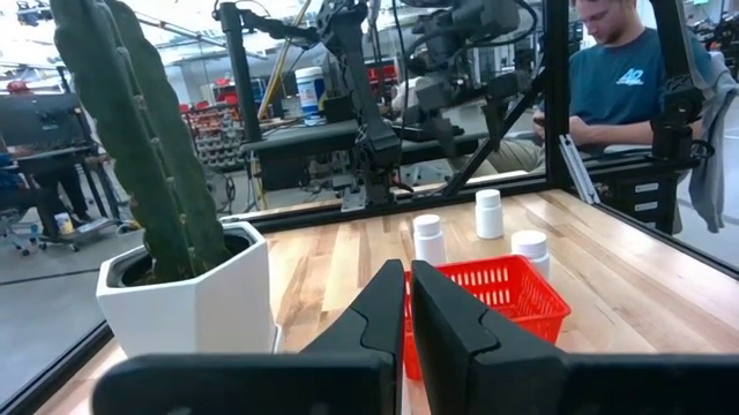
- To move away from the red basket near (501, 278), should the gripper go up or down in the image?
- up
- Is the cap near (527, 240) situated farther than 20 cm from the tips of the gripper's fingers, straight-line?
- yes
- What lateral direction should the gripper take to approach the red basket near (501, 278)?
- right
